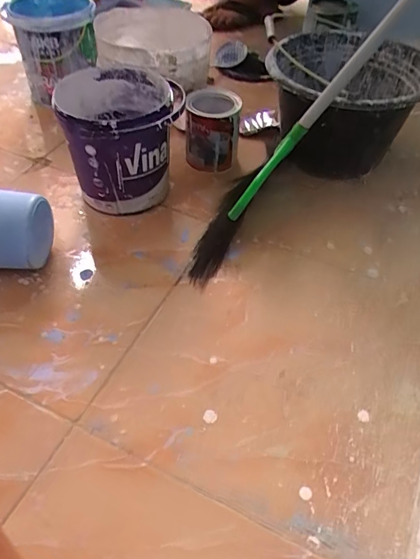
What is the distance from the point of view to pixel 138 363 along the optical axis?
0.591 meters

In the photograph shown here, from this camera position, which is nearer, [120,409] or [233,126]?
[120,409]

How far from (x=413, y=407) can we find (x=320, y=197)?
410mm

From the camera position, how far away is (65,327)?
632mm

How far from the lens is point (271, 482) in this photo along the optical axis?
1.616ft

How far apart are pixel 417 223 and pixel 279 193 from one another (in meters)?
0.249

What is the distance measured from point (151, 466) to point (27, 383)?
19.9 cm

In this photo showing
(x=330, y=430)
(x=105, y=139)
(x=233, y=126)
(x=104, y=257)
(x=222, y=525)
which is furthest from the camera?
(x=233, y=126)

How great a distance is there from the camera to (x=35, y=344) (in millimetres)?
610

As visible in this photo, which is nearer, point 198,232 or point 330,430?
point 330,430

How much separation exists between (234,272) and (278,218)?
14.4 centimetres

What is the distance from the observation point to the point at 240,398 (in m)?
0.555

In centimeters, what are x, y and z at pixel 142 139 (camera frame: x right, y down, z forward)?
(-10.4, -21.5, 67.5)

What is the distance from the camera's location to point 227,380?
573 mm

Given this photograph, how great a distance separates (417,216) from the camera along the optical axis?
79.1 centimetres

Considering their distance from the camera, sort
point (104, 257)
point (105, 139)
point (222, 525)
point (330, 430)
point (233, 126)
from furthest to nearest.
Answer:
point (233, 126), point (104, 257), point (105, 139), point (330, 430), point (222, 525)

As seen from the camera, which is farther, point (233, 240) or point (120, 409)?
point (233, 240)

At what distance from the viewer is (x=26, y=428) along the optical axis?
1.762ft

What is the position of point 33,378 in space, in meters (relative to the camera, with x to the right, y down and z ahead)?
(-0.229, 0.130, 0.573)

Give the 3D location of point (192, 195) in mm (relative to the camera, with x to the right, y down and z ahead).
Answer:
(-34, -159, 835)

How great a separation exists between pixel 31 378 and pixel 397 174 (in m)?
0.771

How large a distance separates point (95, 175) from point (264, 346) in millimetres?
386

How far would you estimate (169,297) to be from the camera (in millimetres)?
667
